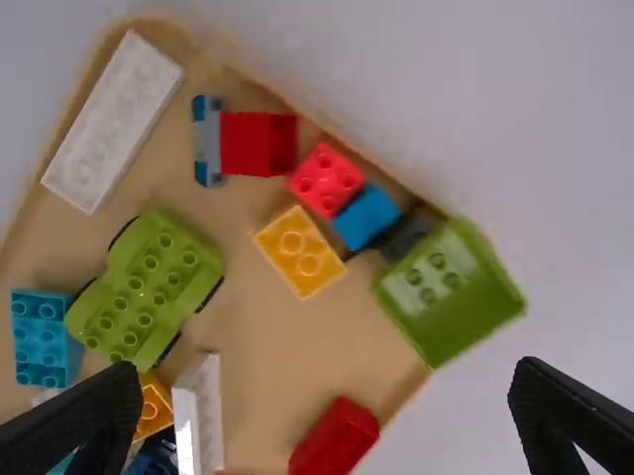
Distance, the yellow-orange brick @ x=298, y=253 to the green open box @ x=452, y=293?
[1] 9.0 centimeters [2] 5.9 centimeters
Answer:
[1]
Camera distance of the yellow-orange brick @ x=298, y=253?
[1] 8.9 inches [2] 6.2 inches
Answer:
[1]
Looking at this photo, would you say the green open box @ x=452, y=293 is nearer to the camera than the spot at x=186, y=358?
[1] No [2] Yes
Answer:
[2]
